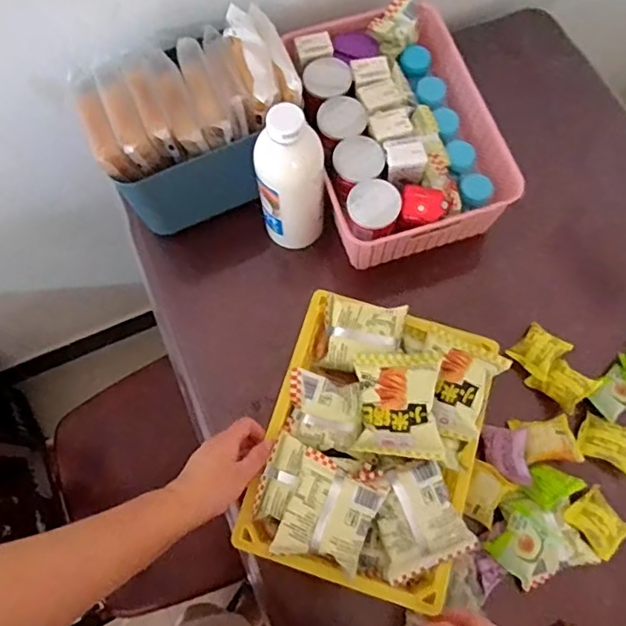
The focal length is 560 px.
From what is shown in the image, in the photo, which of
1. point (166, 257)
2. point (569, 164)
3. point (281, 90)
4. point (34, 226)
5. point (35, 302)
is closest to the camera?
point (281, 90)

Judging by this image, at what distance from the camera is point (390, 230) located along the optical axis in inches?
27.16

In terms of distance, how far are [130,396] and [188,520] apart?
59.1 cm

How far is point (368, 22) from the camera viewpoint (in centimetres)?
76.4

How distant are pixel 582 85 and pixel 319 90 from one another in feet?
1.433

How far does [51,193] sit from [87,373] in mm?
586

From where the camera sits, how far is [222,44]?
26.59 inches

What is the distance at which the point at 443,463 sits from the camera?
57.3 centimetres

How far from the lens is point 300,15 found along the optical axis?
2.702 feet

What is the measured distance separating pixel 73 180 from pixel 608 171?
956 millimetres

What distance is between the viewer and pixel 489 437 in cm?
67.8

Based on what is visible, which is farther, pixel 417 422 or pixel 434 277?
pixel 434 277

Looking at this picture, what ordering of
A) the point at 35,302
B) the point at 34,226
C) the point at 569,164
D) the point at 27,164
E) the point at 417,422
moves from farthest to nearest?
1. the point at 35,302
2. the point at 34,226
3. the point at 27,164
4. the point at 569,164
5. the point at 417,422

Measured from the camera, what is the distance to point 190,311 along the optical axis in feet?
2.606

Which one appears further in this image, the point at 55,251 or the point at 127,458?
the point at 55,251

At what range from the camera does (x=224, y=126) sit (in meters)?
0.644

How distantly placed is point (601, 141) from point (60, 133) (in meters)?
0.912

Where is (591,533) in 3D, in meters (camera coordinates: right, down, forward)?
(0.315, 0.249, 0.628)

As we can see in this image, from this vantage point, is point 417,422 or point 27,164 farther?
point 27,164

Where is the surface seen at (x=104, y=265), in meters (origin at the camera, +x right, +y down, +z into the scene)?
(-0.483, -0.109, 1.289)

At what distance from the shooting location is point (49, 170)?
3.408 ft

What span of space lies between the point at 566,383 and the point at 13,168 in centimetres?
97.2

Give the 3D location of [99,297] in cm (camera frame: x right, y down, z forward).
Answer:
(-51.8, -3.7, 135.1)
